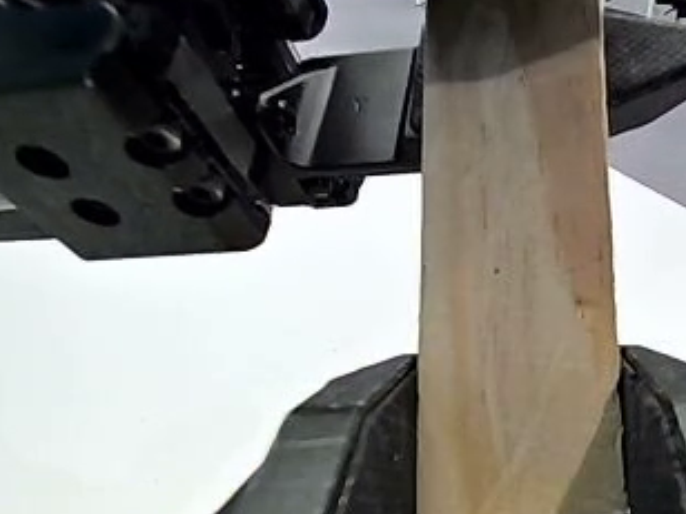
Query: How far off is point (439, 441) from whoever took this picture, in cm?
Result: approx. 9.2 cm
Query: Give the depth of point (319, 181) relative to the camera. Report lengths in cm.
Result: approx. 14.1 cm
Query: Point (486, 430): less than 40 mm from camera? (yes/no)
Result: no
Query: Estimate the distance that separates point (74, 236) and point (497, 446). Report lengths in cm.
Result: approx. 7.9 cm
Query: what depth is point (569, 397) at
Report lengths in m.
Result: approx. 0.089 m
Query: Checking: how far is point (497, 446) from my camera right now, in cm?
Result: approx. 8.9 cm
